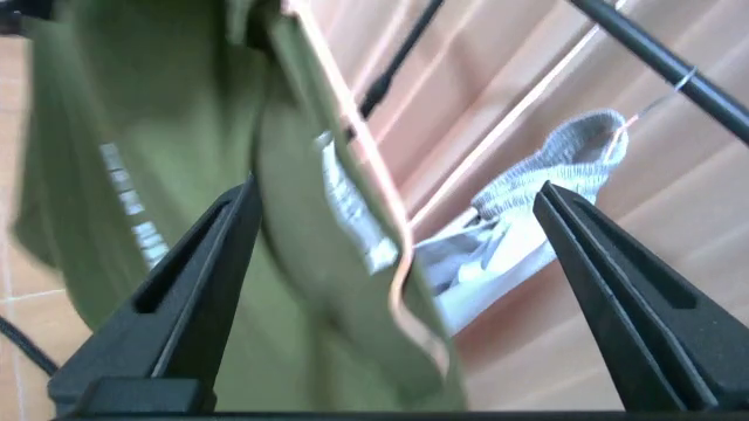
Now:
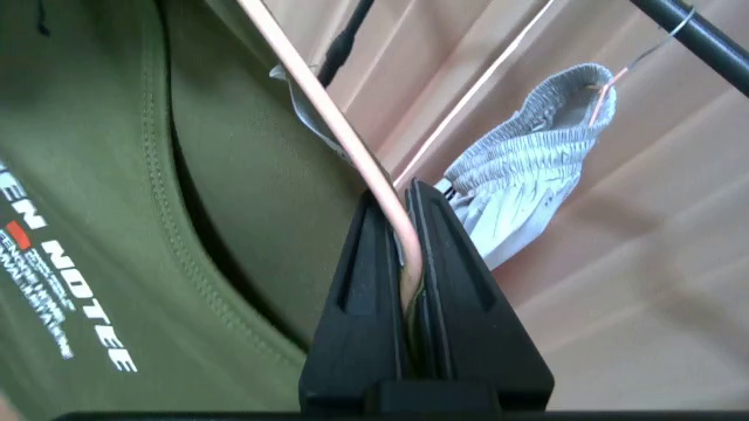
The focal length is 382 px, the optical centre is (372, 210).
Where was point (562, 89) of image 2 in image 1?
[581, 133]
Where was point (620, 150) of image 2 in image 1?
[634, 191]
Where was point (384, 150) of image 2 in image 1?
[409, 181]
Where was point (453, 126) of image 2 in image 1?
[476, 162]
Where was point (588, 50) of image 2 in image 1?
[603, 99]
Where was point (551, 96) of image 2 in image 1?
[571, 138]
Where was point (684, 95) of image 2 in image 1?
[692, 144]
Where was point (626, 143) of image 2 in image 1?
[639, 185]
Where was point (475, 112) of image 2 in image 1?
[498, 151]
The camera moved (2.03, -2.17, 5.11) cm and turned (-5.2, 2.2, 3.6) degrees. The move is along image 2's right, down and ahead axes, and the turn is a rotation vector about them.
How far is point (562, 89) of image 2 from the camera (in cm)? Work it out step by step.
Same point in image 1: (581, 133)
Lens distortion: small
Corrected for the turn = (581, 133) rotated by (5.2, -2.2, -3.6) degrees = (561, 85)
Disparity in y = 85 − 89 = -4 px, too small to triangulate
Depth ≈ 43.3 cm
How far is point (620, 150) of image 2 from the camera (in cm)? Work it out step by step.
Same point in image 1: (634, 191)
Lens distortion: small
Corrected for the turn = (634, 191) rotated by (5.2, -2.2, -3.6) degrees = (613, 141)
Disparity in y = 141 − 150 = -9 px, too small to triangulate
Depth ≈ 56.9 cm
